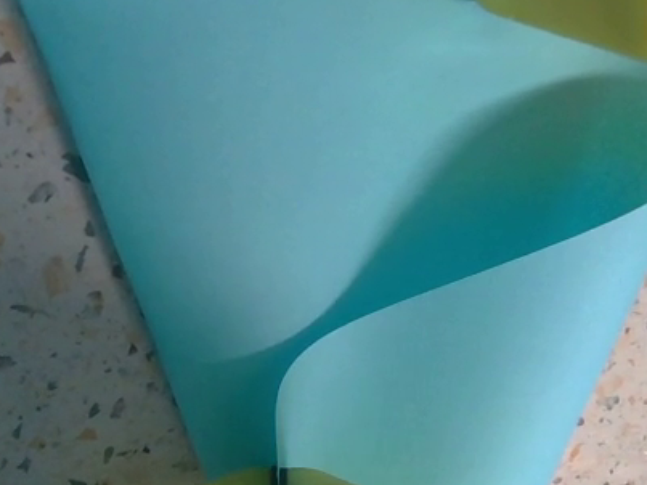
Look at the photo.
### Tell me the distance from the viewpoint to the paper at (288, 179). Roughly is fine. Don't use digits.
Nine centimetres

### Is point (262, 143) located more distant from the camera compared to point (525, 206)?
No

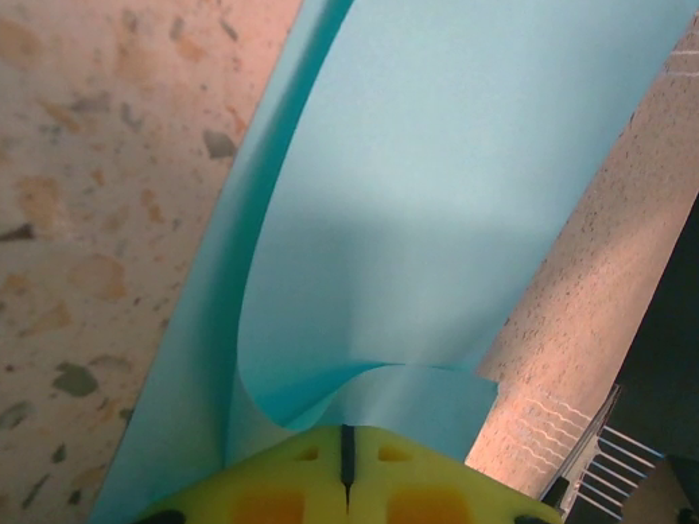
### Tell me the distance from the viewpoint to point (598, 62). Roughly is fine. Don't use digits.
Twelve centimetres

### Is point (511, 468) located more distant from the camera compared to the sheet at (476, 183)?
Yes

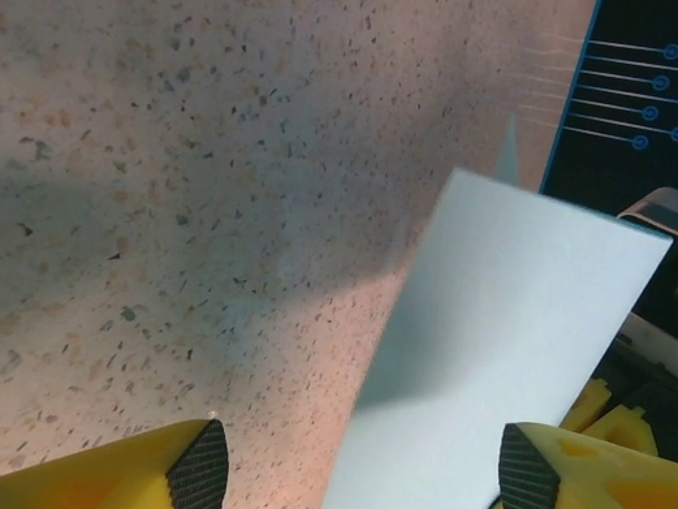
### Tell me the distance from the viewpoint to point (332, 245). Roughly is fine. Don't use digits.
Twenty centimetres

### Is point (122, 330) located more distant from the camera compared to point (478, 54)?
No

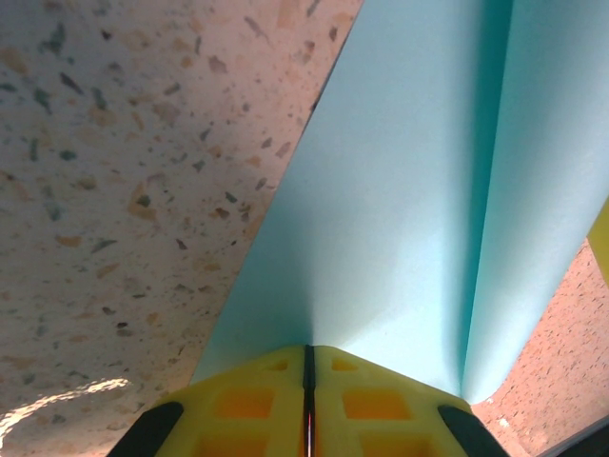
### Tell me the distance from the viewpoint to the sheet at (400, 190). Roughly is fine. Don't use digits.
Eight centimetres

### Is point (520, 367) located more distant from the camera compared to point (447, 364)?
Yes

